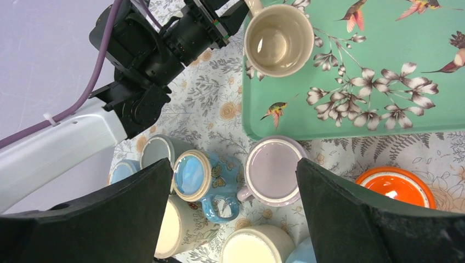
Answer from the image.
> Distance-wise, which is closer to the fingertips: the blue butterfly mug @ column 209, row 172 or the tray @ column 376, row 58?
the blue butterfly mug
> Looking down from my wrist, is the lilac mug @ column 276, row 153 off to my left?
no
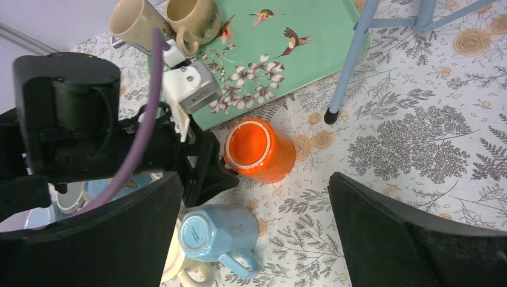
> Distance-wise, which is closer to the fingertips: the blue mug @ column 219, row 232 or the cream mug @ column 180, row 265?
the blue mug
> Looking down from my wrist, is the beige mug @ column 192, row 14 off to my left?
yes
